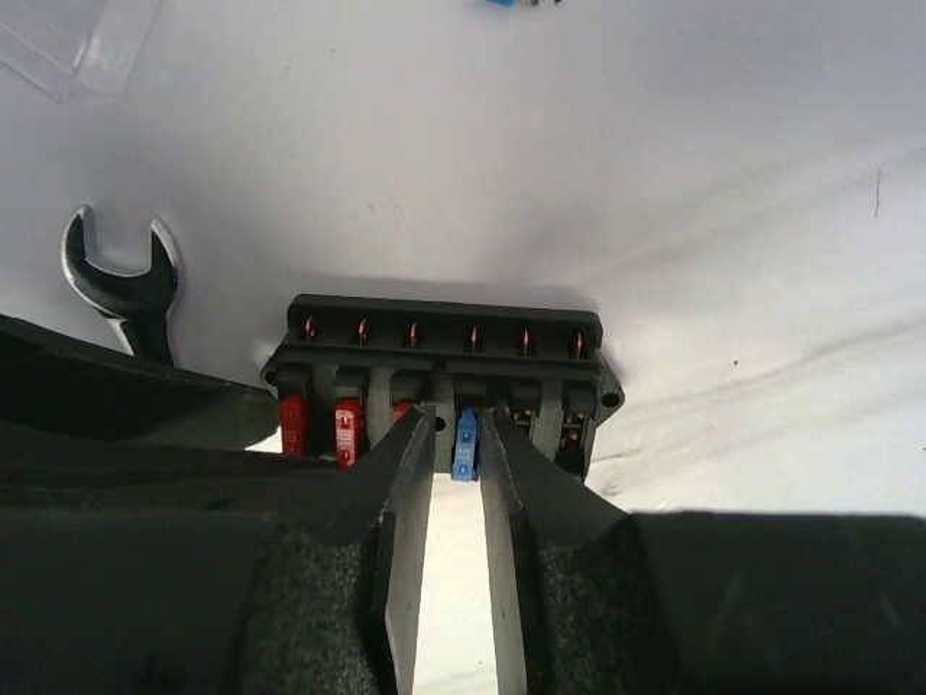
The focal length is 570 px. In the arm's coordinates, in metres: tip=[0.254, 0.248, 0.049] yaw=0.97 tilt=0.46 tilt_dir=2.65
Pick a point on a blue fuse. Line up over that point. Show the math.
Blue fuse: pixel (468, 427)
Going straight down, the gripper lands at: (448, 403)
Error right in the picture ≈ 0.006 m
Error up in the picture ≈ -0.007 m
Picture right, in the arm's axes = (cos(yaw), sin(yaw)) = (cos(0.97), sin(0.97)) = (0.565, 0.825)
Picture up, in the arm's axes = (-sin(yaw), cos(yaw)) = (-0.825, 0.565)
Move = error right · picture right + error up · picture up = 0.006 · (0.565, 0.825) + (-0.007) · (-0.825, 0.565) = (0.009, 0.001) m
Goal = tip + move = (0.254, 0.248) + (0.009, 0.001) = (0.263, 0.249) m
Distance to move = √(0.009² + 0.001²) = 0.009 m
Lined up before the move (within 0.02 m)? 0.009 < 0.02, so yes
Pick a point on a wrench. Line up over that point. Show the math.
Wrench: pixel (133, 303)
Going straight down, the gripper lands at: (448, 403)
Error right in the picture ≈ -0.097 m
Error up in the picture ≈ 0.021 m
Picture right, in the arm's axes = (cos(yaw), sin(yaw)) = (cos(0.97), sin(0.97)) = (0.565, 0.825)
Picture up, in the arm's axes = (-sin(yaw), cos(yaw)) = (-0.825, 0.565)
Move = error right · picture right + error up · picture up = -0.097 · (0.565, 0.825) + 0.021 · (-0.825, 0.565) = (-0.072, -0.068) m
Goal = tip + move = (0.254, 0.248) + (-0.072, -0.068) = (0.182, 0.180) m
Distance to move = √((-0.072)² + (-0.068)²) = 0.099 m
Lined up before the move (within 0.02 m)? 0.099 ≥ 0.02, so no
